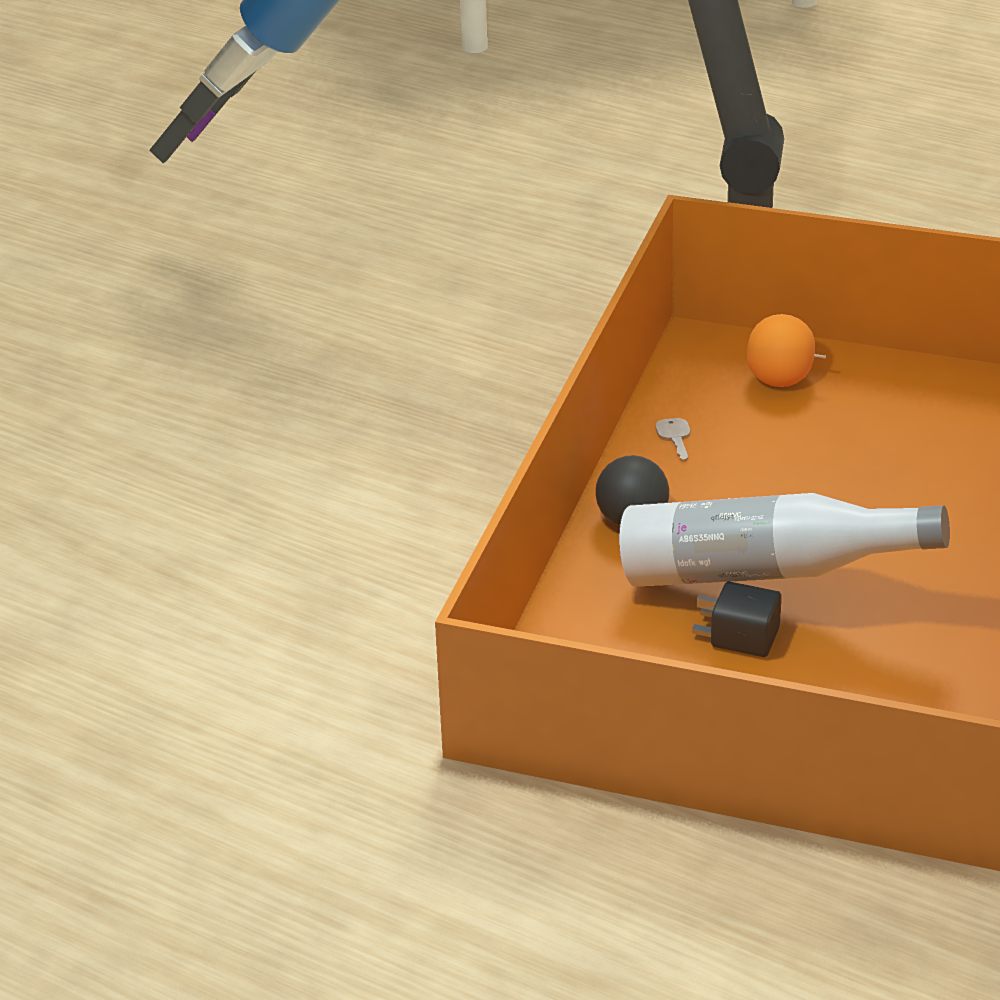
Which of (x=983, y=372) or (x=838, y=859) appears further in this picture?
(x=983, y=372)

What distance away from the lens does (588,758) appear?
4.968 ft

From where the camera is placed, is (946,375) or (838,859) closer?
(838,859)

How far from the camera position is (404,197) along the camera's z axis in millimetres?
2202

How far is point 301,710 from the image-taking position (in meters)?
1.60

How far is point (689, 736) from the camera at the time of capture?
1474 millimetres

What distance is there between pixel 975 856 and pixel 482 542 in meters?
0.39

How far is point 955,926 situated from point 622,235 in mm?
894

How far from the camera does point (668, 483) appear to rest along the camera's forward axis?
1804mm

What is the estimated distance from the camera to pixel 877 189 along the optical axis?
218.9 cm

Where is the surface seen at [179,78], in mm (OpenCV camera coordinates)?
(-342, -450, 2429)

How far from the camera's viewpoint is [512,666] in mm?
1488

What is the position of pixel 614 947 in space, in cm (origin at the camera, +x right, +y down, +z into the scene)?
(7.1, 27.8, 141.3)

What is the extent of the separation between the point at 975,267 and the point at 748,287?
0.20 m

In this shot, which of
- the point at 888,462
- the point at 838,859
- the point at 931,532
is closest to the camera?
the point at 838,859

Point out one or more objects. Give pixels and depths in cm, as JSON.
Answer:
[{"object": "bottle", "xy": [766, 537], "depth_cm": 160.9}, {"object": "key", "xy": [674, 434], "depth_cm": 185.3}]

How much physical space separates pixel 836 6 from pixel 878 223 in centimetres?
71.5

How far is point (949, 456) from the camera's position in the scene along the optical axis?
1.82 meters
